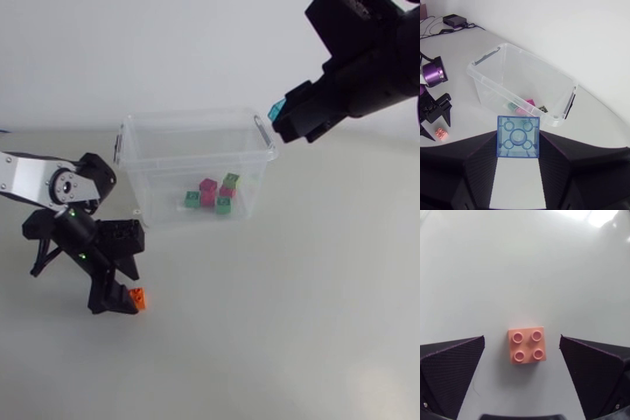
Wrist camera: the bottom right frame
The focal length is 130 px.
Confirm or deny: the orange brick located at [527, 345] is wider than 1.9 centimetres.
yes

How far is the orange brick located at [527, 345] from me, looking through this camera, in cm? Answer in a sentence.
Relative to the camera, the orange brick located at [527, 345] sits at a depth of 10.8 centimetres.

